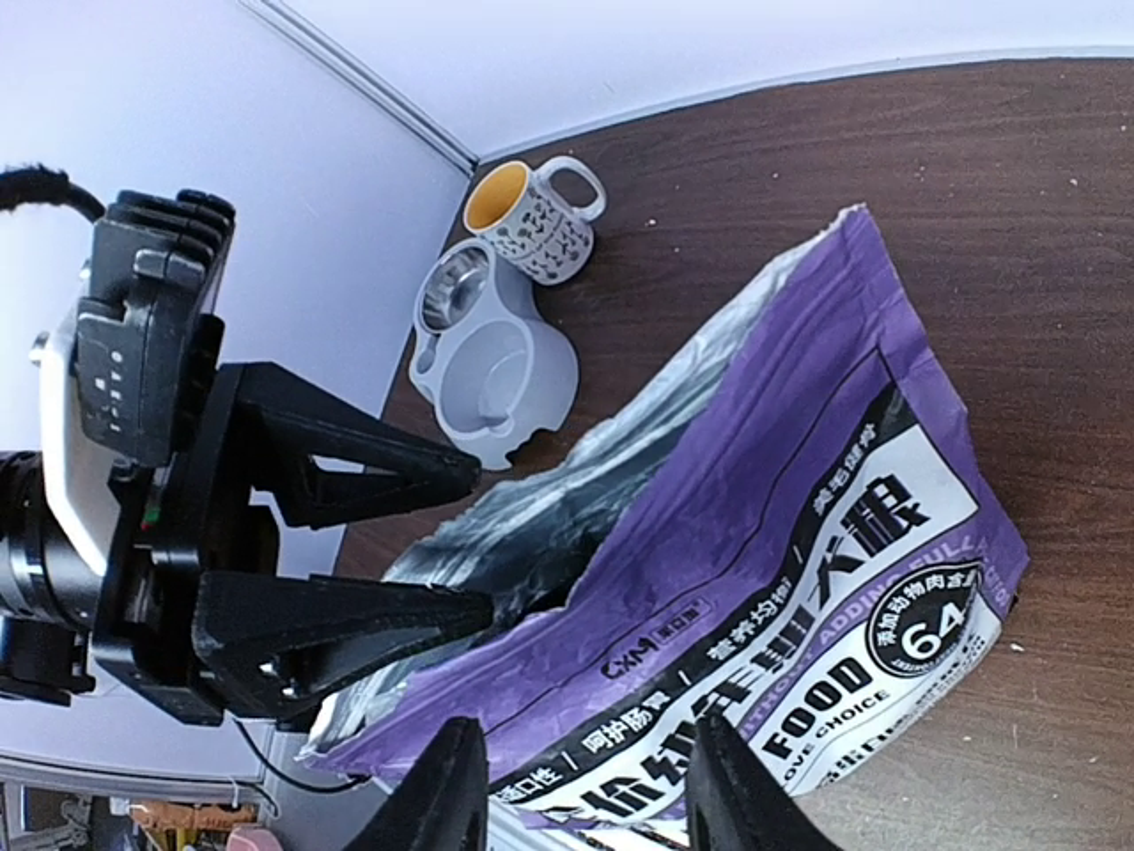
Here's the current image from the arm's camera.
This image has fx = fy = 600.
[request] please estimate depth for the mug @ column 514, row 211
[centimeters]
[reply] About 55 centimetres from the camera.
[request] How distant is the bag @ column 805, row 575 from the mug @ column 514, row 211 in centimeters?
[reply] Straight line: 46 centimetres.
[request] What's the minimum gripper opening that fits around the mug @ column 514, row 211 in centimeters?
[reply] About 13 centimetres, judging by the image.
